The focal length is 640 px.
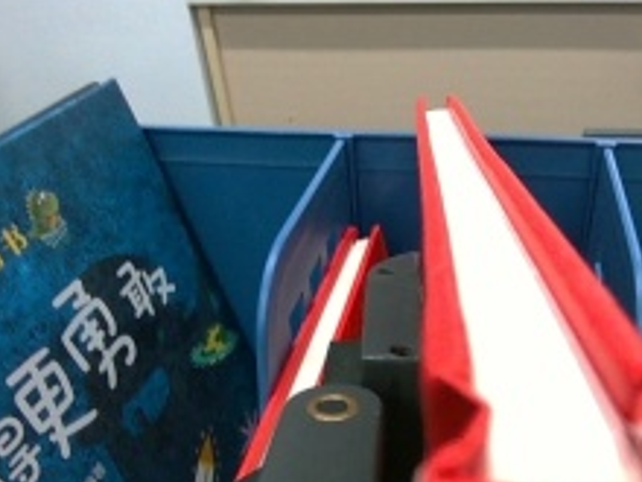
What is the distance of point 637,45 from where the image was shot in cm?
115.7

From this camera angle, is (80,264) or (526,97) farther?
(526,97)

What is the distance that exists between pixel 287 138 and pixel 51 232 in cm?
7.7

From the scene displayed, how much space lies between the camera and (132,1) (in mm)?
1343

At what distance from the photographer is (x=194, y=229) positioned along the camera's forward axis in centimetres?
24.4

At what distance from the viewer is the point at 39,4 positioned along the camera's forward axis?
1391 mm

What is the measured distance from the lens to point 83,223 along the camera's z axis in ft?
0.65

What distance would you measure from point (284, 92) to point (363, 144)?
4.005ft

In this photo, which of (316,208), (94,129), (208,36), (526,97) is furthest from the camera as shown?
(208,36)

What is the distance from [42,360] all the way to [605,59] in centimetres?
124.9

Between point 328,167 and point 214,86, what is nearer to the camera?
point 328,167

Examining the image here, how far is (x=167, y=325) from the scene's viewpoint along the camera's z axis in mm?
226

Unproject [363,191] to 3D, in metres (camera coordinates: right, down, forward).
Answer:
(0.015, -0.017, 0.214)

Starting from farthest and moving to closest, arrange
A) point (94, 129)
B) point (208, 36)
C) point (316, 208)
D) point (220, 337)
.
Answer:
point (208, 36) → point (220, 337) → point (94, 129) → point (316, 208)

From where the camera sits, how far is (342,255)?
0.650 ft

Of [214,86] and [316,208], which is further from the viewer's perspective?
[214,86]

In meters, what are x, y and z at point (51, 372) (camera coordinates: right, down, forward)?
(-0.073, 0.036, 0.181)

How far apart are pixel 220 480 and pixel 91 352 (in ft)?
0.26

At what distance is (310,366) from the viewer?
0.507 ft

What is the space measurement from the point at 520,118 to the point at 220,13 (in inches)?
25.53

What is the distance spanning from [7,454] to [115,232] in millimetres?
72

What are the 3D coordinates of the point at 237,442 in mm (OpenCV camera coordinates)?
(-32, 80, 254)

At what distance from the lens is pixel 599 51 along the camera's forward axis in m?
1.18
